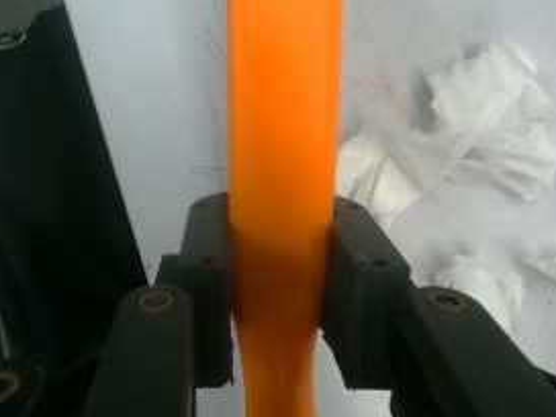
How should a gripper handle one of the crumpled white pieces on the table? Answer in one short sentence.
Pinch it gently, since it looks soft and light.
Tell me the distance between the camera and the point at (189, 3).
The point at (189, 3) sits about 17.2cm away.
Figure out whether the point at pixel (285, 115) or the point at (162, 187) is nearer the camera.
It's the point at pixel (285, 115).
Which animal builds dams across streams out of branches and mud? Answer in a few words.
The beaver
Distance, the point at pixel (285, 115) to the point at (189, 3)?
They're about 11.5cm apart.
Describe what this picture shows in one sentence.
A dark two-fingered gripper holds a long, smooth orange object above a pale surface with crumpled white pieces on it.
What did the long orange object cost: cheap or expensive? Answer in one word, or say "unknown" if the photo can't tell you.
Unknown
